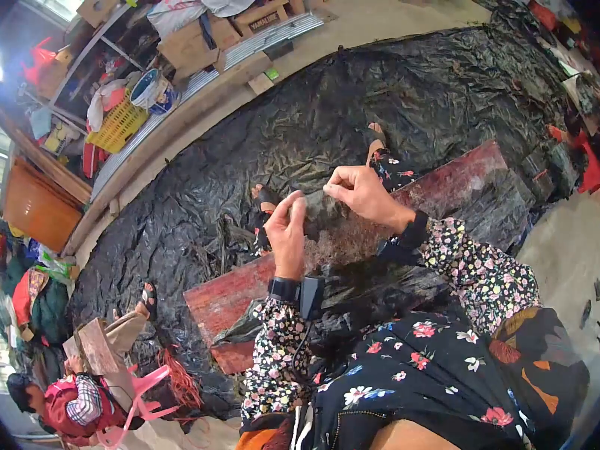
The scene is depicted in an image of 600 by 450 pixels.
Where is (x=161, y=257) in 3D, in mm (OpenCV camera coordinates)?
(-757, 182, 1092)

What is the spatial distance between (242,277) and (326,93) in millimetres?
972

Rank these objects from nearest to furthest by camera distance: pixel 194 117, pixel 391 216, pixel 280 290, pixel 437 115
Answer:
pixel 391 216 < pixel 280 290 < pixel 437 115 < pixel 194 117

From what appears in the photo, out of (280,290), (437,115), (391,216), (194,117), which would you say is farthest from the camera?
(194,117)

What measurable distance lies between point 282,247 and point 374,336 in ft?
0.728

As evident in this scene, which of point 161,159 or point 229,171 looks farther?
point 161,159

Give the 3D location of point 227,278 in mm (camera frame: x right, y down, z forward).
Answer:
(-166, 122, 500)

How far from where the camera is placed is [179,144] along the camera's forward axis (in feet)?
3.917

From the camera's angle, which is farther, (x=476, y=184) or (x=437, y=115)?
(x=437, y=115)

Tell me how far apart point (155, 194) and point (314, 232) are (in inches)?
49.04

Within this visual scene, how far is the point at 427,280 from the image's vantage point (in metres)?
0.425

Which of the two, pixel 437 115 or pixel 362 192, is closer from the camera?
pixel 362 192

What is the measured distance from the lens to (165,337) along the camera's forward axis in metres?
0.986

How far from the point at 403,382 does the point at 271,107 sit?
1.233m

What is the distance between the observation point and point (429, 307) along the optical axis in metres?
0.445

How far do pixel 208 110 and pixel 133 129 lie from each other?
2.232ft

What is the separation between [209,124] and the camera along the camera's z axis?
117.1 cm

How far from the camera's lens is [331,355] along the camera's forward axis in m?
0.456

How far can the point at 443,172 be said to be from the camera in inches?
17.21

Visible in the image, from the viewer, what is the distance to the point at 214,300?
50.0 centimetres

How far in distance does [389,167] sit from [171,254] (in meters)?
1.108

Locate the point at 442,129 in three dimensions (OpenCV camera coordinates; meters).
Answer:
(0.652, -0.427, 0.833)

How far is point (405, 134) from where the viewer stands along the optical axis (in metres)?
0.871
